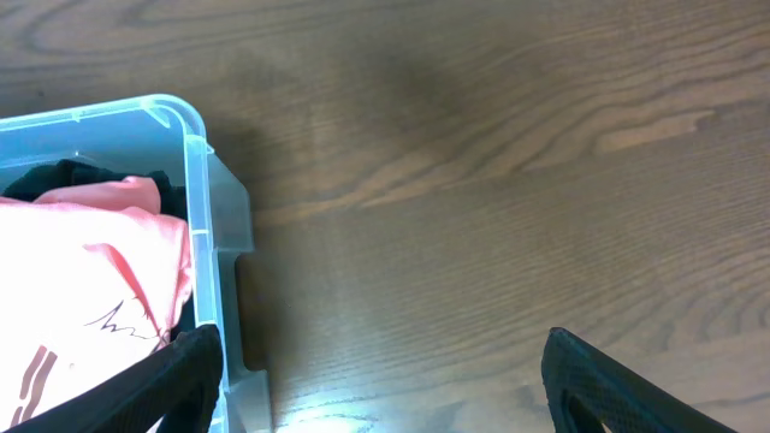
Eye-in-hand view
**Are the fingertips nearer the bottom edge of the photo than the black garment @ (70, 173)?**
yes

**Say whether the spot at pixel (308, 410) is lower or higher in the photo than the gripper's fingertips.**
lower

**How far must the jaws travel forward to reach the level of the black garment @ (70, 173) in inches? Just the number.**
6.7

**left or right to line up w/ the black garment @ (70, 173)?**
left

